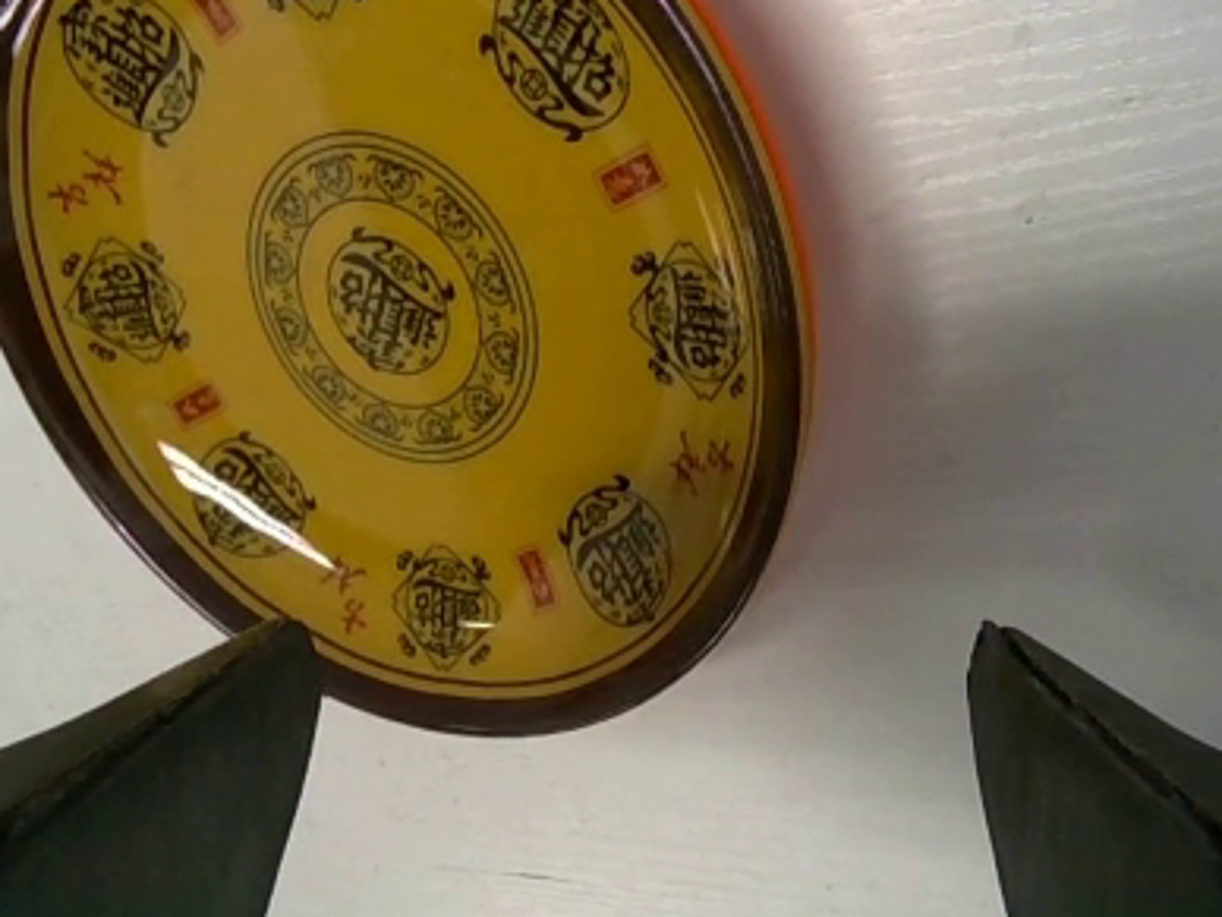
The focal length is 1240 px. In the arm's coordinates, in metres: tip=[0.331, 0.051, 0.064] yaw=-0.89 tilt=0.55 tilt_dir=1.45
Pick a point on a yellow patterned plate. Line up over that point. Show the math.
Yellow patterned plate: pixel (382, 241)
Spot straight below the gripper: (738, 531)
Error right in the image ≈ -0.065 m
Error up in the image ≈ 0.031 m
Image right, in the arm's axes = (cos(yaw), sin(yaw)) = (cos(-0.89), sin(-0.89)) = (0.629, -0.777)
Image up, in the arm's axes = (-sin(yaw), cos(yaw)) = (0.777, 0.629)
Move = error right × image right + error up × image up = -0.065 × (0.629, -0.777) + 0.031 × (0.777, 0.629) = (-0.017, 0.070) m
Goal = tip + move = (0.331, 0.051) + (-0.017, 0.070) = (0.314, 0.121) m
Distance to move = √((-0.017)² + 0.070²) = 0.072 m
Lined up before the move (within 0.02 m)? 0.072 ≥ 0.02, so no
